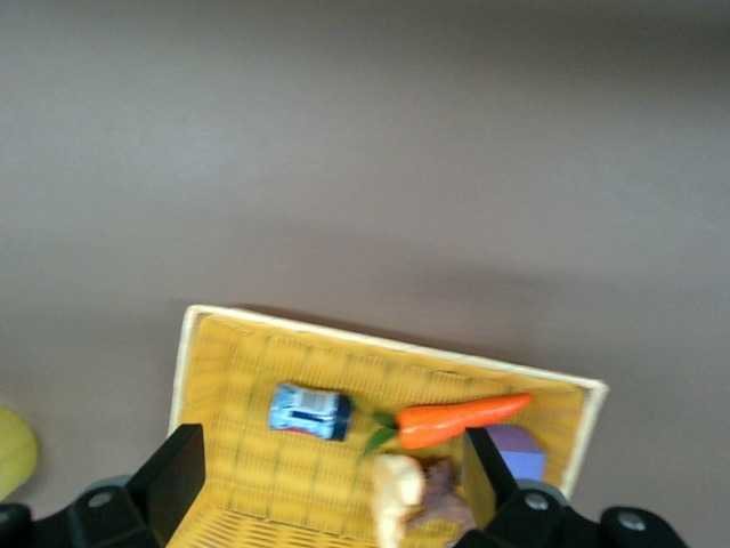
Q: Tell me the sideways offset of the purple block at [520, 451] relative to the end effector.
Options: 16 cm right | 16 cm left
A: 16 cm right
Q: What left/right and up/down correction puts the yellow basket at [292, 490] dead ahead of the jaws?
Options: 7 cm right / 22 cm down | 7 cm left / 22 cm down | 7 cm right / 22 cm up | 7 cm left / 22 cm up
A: 7 cm left / 22 cm down
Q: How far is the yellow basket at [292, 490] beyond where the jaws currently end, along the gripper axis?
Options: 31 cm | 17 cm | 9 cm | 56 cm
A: 31 cm
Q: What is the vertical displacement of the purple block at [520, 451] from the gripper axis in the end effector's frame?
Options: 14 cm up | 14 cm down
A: 14 cm down
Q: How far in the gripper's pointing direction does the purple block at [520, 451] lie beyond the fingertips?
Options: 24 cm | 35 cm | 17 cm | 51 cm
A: 24 cm
